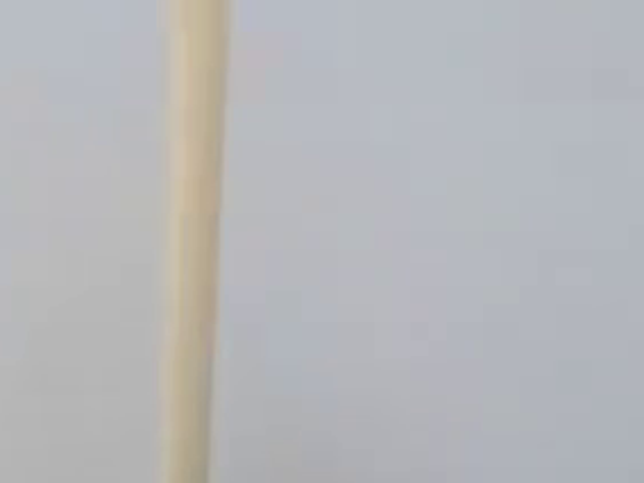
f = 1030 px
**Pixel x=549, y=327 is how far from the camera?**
49.0 centimeters

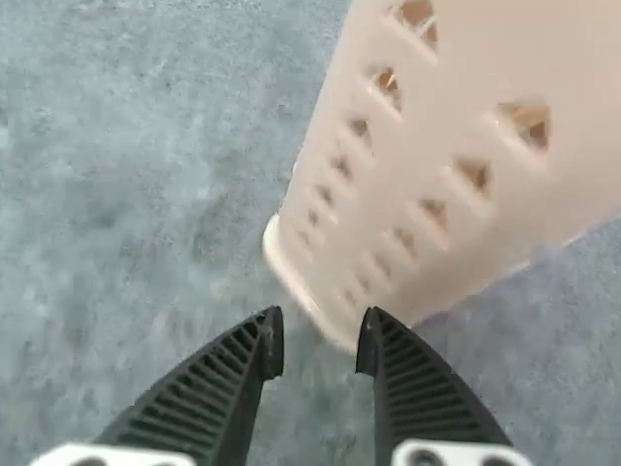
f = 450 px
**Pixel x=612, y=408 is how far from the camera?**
18.0 centimeters

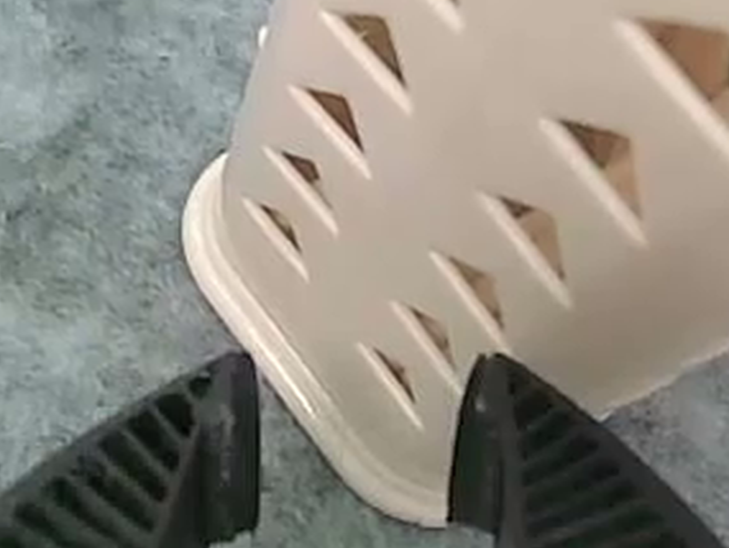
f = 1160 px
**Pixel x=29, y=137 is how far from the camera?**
17.5 centimeters

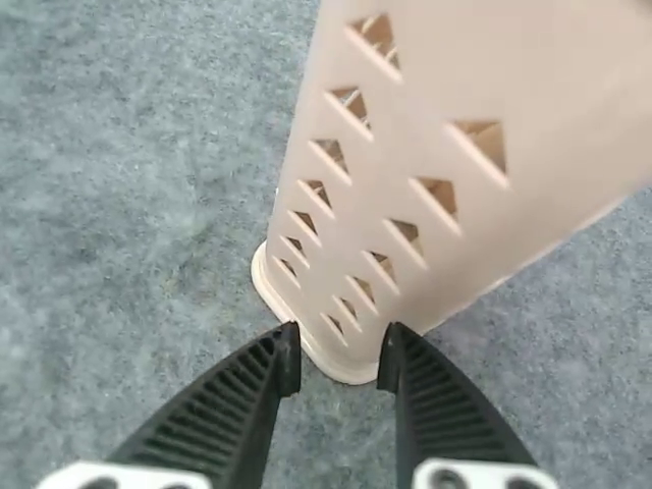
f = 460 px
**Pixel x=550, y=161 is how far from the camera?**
7.0 centimeters

